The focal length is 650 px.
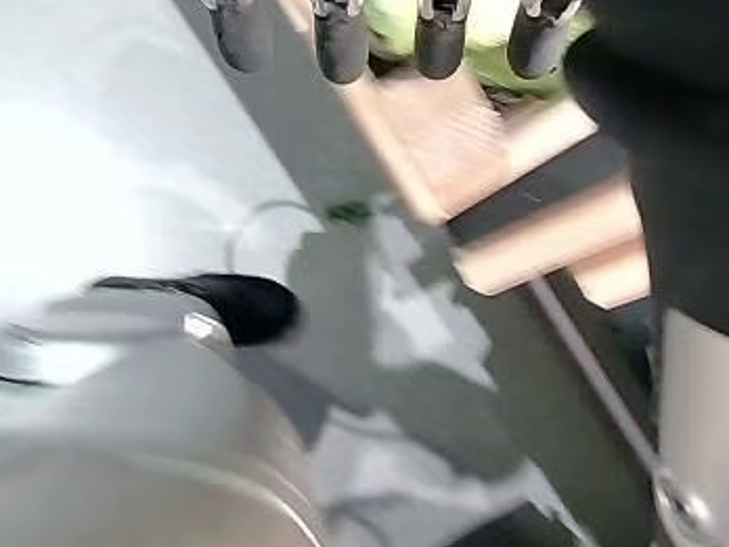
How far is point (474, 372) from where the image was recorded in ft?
2.362

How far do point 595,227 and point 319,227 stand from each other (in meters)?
0.435

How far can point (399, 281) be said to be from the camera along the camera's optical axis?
0.693m

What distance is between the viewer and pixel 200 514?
0.160 m

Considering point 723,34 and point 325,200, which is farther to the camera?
point 325,200

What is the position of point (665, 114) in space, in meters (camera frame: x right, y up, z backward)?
(0.028, 0.015, -0.059)

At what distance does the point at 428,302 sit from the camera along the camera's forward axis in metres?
0.702

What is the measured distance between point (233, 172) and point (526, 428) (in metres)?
0.420

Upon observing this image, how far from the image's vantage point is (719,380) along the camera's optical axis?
7.3 cm

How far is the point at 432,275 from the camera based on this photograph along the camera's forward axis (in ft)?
2.298

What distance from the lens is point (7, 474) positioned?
148 millimetres

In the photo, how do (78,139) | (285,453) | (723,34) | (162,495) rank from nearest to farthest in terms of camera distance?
(723,34), (162,495), (285,453), (78,139)

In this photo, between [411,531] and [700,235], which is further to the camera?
[411,531]

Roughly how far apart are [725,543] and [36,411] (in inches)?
6.80

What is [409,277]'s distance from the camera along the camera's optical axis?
695 mm

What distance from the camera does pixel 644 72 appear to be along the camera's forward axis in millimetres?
59

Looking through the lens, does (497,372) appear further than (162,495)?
Yes

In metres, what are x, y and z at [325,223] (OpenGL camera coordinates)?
(-0.040, 0.051, -0.674)

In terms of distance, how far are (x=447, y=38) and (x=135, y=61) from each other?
0.539m

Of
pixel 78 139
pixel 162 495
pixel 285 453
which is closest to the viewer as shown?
pixel 162 495

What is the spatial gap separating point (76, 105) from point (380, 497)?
489 mm

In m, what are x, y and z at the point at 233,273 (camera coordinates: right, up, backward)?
(-0.129, 0.000, -0.656)
